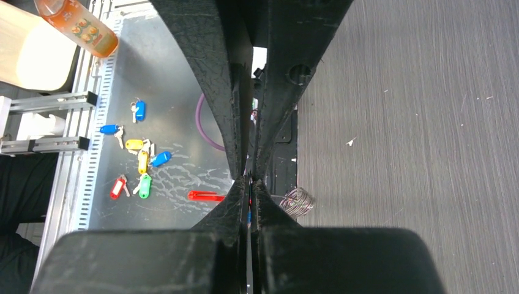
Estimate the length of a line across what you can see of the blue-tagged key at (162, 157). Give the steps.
Real size: about 5.0 cm
Endpoints: (151, 164), (171, 153)
Apparent size = sqrt((171 - 151)^2 + (164 - 153)^2) = 23 px
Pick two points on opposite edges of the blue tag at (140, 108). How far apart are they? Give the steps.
Real size: about 4.9 cm
Endpoints: (140, 100), (140, 120)
Apparent size = 120 - 100 = 20 px
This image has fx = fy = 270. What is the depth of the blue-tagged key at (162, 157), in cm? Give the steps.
Depth = focal length * real size / apparent size = 270 * 5.0 / 23 = 58.7 cm
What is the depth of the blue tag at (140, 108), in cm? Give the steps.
Depth = focal length * real size / apparent size = 270 * 4.9 / 20 = 66.2 cm
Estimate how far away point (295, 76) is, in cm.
9.7
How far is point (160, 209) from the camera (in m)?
0.557
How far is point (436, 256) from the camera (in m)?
0.426
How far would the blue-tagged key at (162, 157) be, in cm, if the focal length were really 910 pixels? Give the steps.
Depth = focal length * real size / apparent size = 910 * 5.0 / 23 = 197.8 cm
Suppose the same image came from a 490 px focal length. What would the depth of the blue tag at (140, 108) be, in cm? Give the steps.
Depth = focal length * real size / apparent size = 490 * 4.9 / 20 = 120.0 cm
